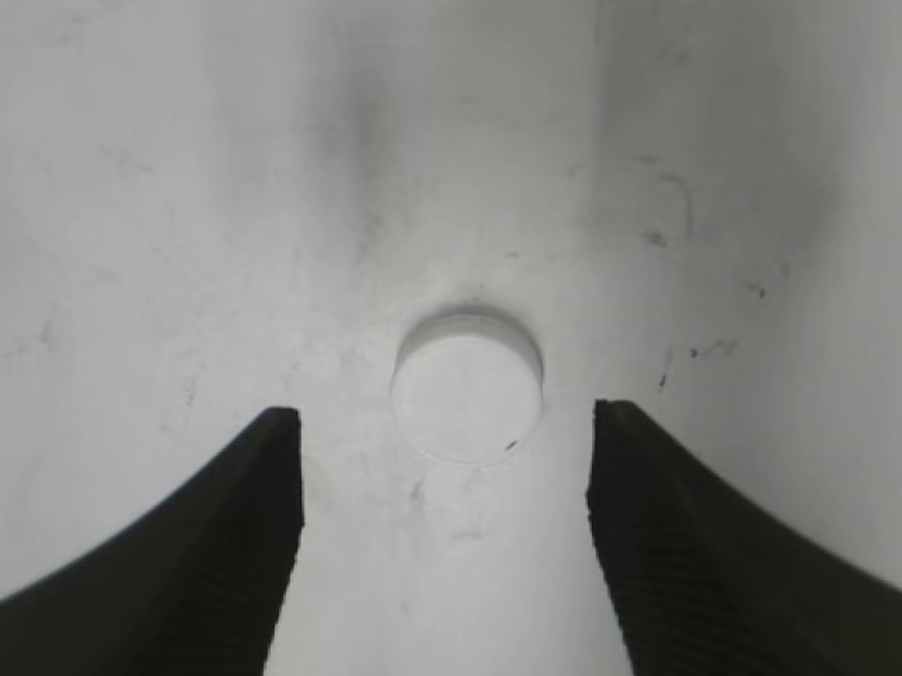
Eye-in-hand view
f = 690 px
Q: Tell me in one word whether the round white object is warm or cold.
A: Unknown
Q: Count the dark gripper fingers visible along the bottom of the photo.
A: There are two dark gripper fingers.
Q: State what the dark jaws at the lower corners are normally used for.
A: They are normally used for gripping and holding objects.
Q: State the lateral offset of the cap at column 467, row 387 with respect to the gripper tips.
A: 0.006 m to the right
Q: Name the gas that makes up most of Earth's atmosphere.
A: Nitrogen
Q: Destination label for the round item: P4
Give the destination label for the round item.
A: P4
